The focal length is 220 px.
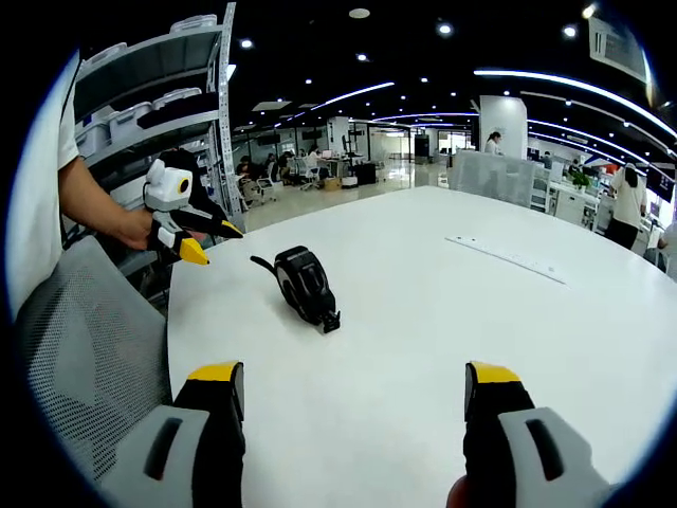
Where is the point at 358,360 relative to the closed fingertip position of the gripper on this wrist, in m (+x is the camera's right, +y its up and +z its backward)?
(0.007, -0.046, -0.098)

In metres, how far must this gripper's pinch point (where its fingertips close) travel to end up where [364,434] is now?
0.090

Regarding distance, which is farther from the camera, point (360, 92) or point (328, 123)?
point (328, 123)

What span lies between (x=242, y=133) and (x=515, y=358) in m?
6.525

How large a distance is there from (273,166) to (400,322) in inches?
212.02

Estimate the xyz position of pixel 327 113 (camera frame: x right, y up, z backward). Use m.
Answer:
(-0.568, 4.009, -5.229)

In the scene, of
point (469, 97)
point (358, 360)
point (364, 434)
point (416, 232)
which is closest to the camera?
point (364, 434)

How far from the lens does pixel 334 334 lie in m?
0.259

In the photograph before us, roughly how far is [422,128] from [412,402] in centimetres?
629.5

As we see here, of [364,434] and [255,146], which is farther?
[255,146]

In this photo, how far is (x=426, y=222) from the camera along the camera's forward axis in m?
0.582

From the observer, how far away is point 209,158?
1.313 meters

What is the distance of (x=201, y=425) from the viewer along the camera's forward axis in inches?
2.59

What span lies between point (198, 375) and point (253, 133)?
21.100ft

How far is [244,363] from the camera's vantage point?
8.66 inches

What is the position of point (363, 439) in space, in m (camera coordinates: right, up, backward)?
(0.013, -0.151, -0.143)

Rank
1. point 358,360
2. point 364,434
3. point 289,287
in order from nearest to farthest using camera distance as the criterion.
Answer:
point 364,434 < point 358,360 < point 289,287

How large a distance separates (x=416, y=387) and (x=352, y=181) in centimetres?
474.9

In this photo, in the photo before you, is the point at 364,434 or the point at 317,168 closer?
the point at 364,434

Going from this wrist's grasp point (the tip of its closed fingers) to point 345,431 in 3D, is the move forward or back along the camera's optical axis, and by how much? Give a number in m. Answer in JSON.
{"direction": "forward", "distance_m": 0.026}

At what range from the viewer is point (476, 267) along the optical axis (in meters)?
0.365

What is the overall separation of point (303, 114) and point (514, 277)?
21.042 feet

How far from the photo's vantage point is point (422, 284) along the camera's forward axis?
338 mm

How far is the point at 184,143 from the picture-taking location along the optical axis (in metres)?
1.093

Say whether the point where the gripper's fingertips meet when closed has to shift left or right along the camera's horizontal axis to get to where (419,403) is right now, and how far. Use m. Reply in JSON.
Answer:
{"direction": "right", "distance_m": 0.062}

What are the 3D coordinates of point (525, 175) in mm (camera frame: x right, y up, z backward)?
(822, 392, -746)

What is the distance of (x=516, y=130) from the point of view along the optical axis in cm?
341.9
